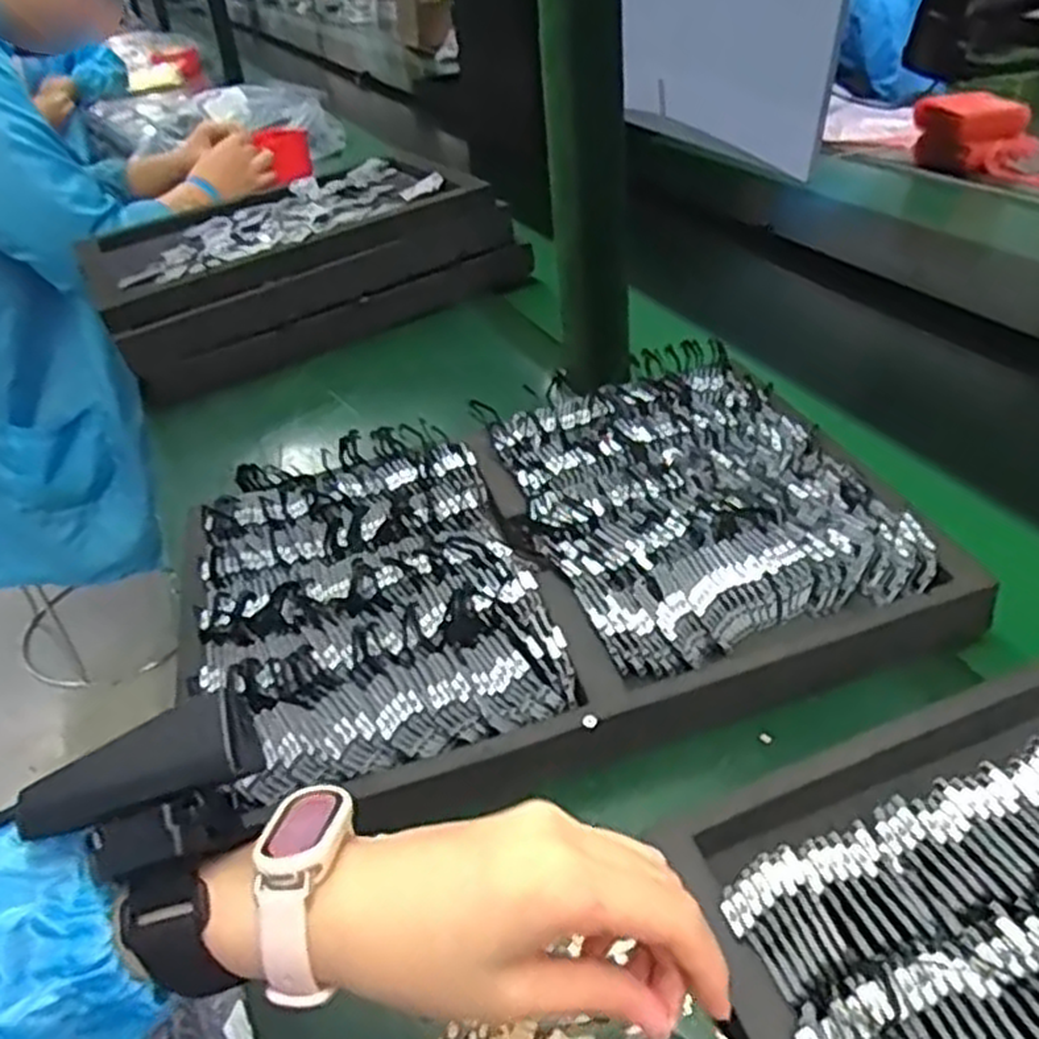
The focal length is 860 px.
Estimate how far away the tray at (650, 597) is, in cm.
53.6
